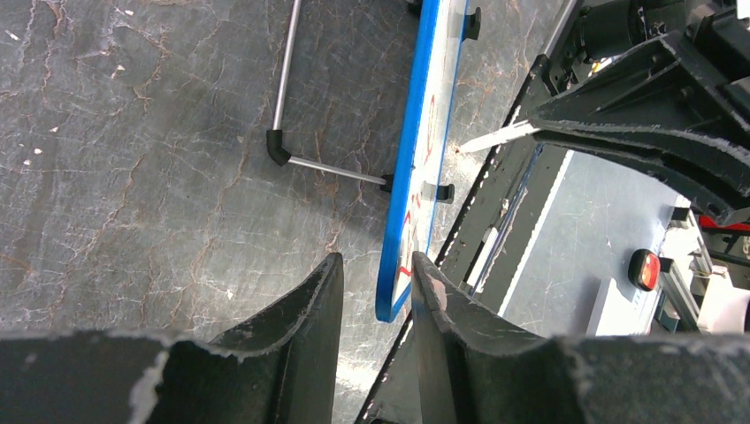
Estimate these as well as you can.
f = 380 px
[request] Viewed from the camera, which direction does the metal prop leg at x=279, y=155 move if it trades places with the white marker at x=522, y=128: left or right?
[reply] Right.
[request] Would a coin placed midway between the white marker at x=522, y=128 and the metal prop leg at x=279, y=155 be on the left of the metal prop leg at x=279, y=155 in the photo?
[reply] No.
